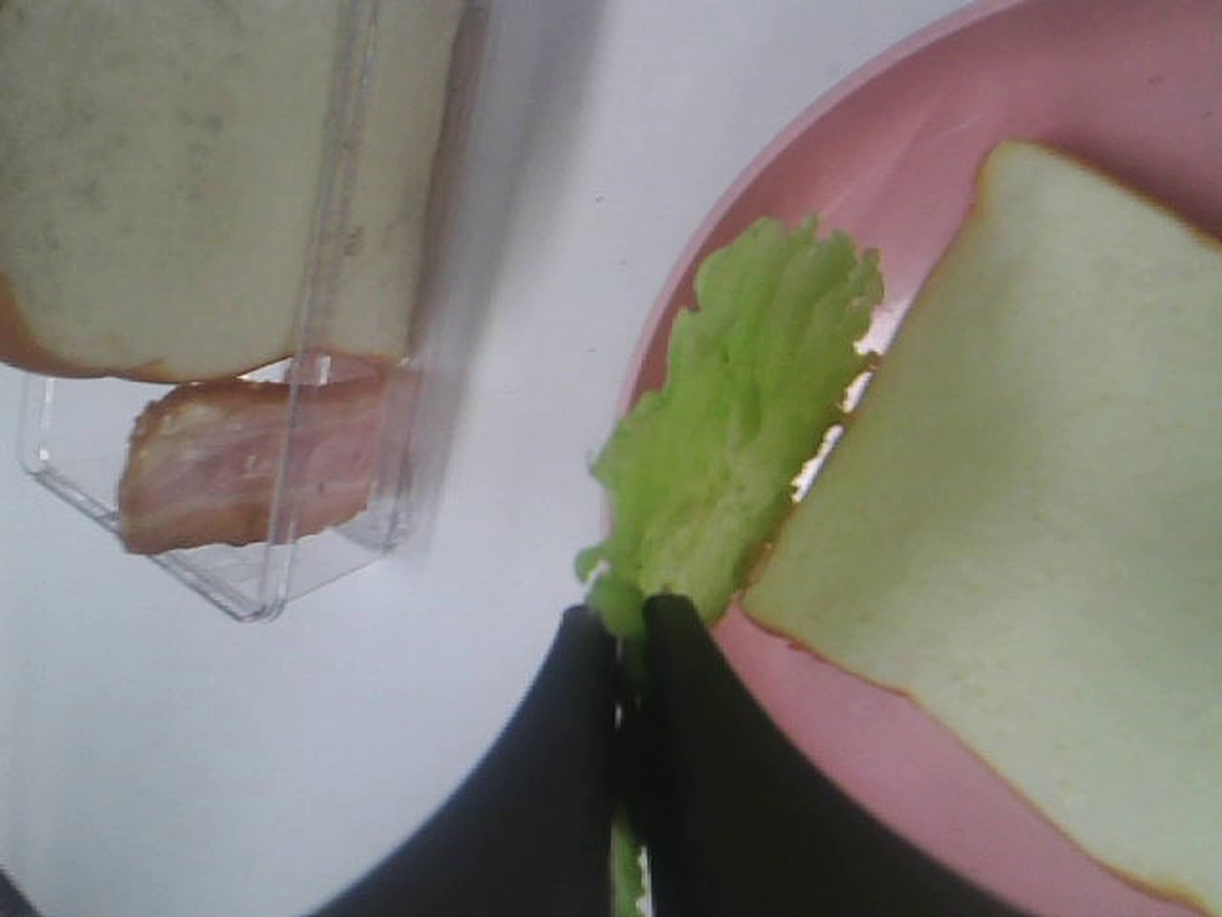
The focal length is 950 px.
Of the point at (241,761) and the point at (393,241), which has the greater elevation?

The point at (393,241).

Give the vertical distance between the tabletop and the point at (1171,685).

1.2in.

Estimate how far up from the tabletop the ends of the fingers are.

4.5in.

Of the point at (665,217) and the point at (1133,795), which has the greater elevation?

The point at (1133,795).

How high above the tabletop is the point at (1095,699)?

1.2in.

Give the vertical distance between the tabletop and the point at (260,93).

2.9in.

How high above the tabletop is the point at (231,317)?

2.9in.

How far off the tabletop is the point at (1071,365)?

1.2in.

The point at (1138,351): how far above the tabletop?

1.1in.

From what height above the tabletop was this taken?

8.3in.

